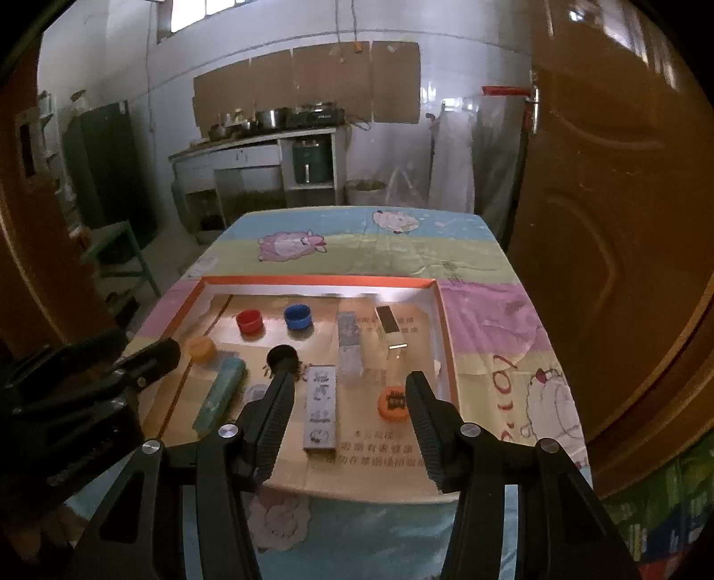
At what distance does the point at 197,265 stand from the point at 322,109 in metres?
1.343

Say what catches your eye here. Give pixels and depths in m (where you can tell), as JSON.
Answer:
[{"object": "clear box", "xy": [348, 341]}, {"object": "printed orange cap", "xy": [393, 403], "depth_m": 0.208}, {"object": "shallow orange-rimmed tray", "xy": [312, 280], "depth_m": 0.317}]

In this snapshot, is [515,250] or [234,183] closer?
[515,250]

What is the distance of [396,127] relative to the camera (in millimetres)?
1612

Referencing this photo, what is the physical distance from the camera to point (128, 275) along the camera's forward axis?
1.373 metres

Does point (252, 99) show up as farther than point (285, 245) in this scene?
Yes

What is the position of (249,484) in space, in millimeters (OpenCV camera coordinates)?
(-30, 52, 64)

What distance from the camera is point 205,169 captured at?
58.31 inches

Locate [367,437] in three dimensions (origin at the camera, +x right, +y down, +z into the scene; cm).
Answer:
(1.2, 10.4, 20.0)

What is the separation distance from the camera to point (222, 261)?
419 millimetres

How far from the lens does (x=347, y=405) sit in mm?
221

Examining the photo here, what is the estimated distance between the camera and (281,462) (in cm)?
18.4

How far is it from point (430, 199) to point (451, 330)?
128.9 cm

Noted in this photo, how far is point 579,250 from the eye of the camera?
490 mm

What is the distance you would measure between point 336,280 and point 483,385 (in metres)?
0.193

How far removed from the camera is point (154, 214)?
218.6 cm

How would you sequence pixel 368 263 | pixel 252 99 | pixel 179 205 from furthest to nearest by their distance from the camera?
pixel 179 205, pixel 252 99, pixel 368 263

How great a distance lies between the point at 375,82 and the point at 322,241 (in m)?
1.738
